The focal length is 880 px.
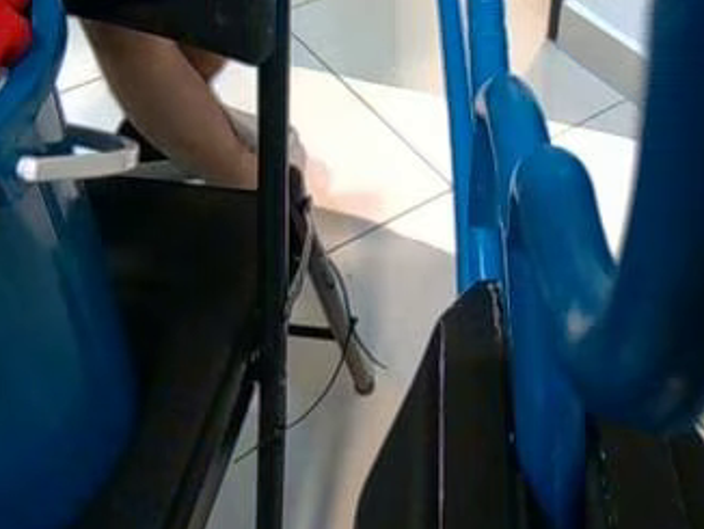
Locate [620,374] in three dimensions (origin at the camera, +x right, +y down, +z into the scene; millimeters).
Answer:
(19, 8, 61)

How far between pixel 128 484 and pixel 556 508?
565 mm

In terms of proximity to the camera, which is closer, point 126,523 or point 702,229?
point 702,229

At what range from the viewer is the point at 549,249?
65mm

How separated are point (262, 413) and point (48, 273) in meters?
0.262

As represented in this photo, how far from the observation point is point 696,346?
5.9cm

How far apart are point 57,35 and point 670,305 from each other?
42.1cm

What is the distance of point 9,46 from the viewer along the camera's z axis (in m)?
0.399

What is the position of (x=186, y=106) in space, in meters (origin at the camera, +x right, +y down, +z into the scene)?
(-0.173, -0.168, 0.933)

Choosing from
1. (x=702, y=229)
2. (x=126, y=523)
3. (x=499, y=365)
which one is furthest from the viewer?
(x=126, y=523)

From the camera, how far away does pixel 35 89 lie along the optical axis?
0.400m

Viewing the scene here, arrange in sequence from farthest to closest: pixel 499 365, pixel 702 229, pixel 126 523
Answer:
pixel 126 523
pixel 499 365
pixel 702 229

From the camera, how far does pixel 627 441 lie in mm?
70

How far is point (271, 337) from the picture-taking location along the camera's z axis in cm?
66.4

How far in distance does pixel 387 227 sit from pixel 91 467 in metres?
0.677

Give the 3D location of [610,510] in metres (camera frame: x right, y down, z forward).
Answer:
(0.020, 0.019, 0.067)

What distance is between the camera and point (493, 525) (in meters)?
0.067

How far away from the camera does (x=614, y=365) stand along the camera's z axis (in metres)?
0.061

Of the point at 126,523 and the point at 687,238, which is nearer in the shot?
the point at 687,238

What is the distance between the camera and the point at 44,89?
407 mm

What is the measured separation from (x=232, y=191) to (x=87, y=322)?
24.7cm

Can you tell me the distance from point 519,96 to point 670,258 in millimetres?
35
